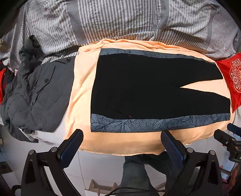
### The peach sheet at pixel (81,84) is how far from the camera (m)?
The depth is 0.362 m.

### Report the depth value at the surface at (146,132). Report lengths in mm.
Roughly 299 mm.

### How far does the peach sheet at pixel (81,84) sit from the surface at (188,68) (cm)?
They're about 51.0 cm apart.

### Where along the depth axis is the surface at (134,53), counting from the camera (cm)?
37.8 cm from the camera.

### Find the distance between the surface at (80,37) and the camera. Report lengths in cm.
It's about 30.5 cm away.

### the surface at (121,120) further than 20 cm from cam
yes

